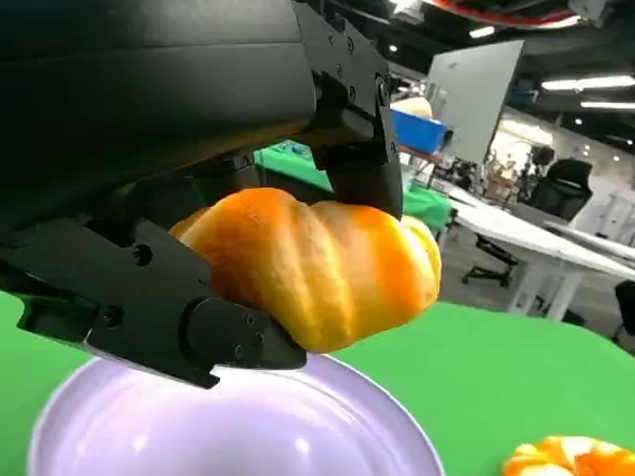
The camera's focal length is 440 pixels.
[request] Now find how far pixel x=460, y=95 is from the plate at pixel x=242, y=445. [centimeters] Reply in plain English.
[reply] The plate at pixel x=242, y=445 and pixel x=460, y=95 sit about 142 centimeters from each other.
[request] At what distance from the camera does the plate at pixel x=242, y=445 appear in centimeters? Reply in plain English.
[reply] The plate at pixel x=242, y=445 appears at a camera distance of 24 centimeters.
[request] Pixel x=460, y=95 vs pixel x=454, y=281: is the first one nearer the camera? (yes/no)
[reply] yes
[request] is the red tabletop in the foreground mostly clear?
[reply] it's green, not red
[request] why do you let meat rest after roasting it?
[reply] so it keeps its juices
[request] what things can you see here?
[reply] a black gripper holding a bread roll, a pale purple plate, part of another orange bread-like item, a green tabletop, and a blue bin, white tables and a black office chair in the background.
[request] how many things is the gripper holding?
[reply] just one
